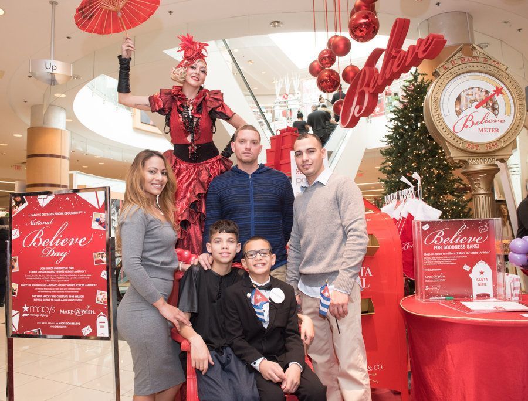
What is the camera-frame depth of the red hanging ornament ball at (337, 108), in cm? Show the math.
Edge pixels: (340, 99), (336, 114)
Physical span across the view: about 26.2 cm
Span in the image = sqrt((340 - 336)^2 + (114 - 99)^2) = 16 px
Focal length: about 390 px
Distance from the camera = focal length * physical span / span in the image = 390 * 26.2 / 16 = 638.6 cm
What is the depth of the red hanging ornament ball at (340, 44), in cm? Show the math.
Edge pixels: (340, 35), (340, 57)
Physical span across the view: about 29.1 cm
Span in the image = 57 - 35 = 22 px
Distance from the camera = focal length * physical span / span in the image = 390 * 29.1 / 22 = 515.9 cm
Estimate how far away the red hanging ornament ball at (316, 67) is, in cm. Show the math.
Edge pixels: (319, 62), (310, 74)
Physical span across the view: about 24.0 cm
Span in the image = sqrt((319 - 310)^2 + (74 - 62)^2) = 15 px
Distance from the camera = focal length * physical span / span in the image = 390 * 24.0 / 15 = 624.0 cm
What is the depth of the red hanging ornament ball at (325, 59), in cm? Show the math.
Edge pixels: (321, 51), (332, 66)
Physical span across the view: about 27.4 cm
Span in the image = sqrt((332 - 321)^2 + (66 - 51)^2) = 19 px
Distance from the camera = focal length * physical span / span in the image = 390 * 27.4 / 19 = 562.4 cm
